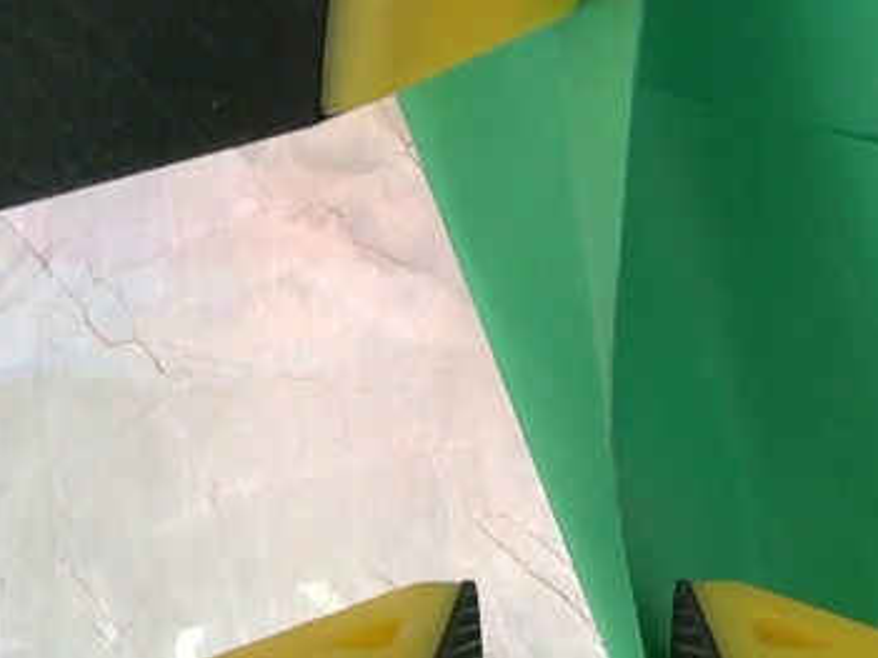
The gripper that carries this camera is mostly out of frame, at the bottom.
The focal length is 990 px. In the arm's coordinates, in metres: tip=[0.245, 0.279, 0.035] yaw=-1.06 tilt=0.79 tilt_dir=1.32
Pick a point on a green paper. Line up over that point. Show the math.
Green paper: pixel (726, 193)
Where the gripper would land: (706, 573)
Offset right in the picture ≈ 0.005 m
Offset up in the picture ≈ 0.043 m
Picture right, in the arm's axes = (cos(yaw), sin(yaw)) = (cos(-1.06), sin(-1.06)) = (0.489, -0.872)
Picture up, in the arm's axes = (-sin(yaw), cos(yaw)) = (0.872, 0.489)
Move = offset right · picture right + offset up · picture up = 0.005 · (0.489, -0.872) + 0.043 · (0.872, 0.489) = (0.040, 0.017) m
Goal = tip + move = (0.245, 0.279) + (0.040, 0.017) = (0.285, 0.296) m
Length of the move = √(0.040² + 0.017²) = 0.043 m
Lined up already (within 0.02 m)? 0.043 ≥ 0.02, so no
